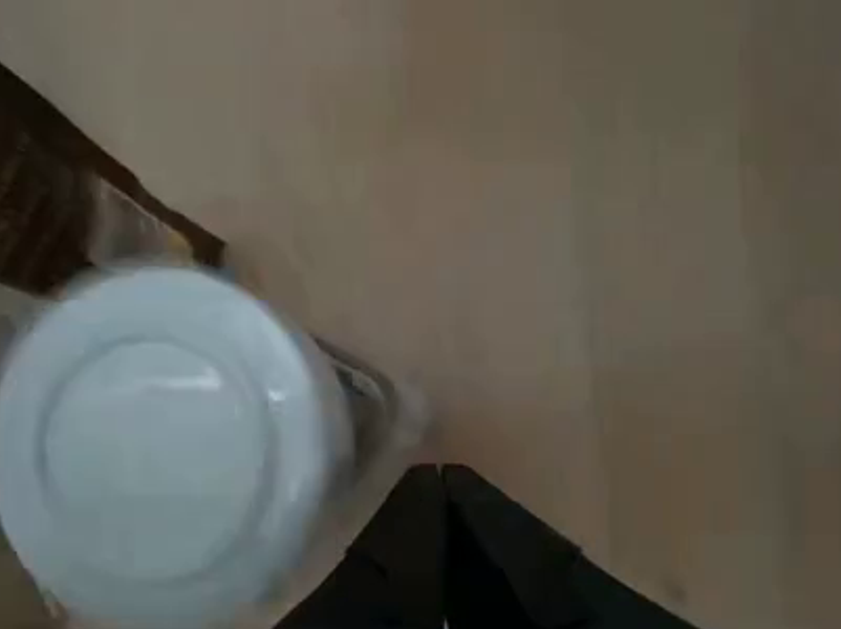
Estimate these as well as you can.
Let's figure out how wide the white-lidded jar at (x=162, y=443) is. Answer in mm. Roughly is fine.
46 millimeters
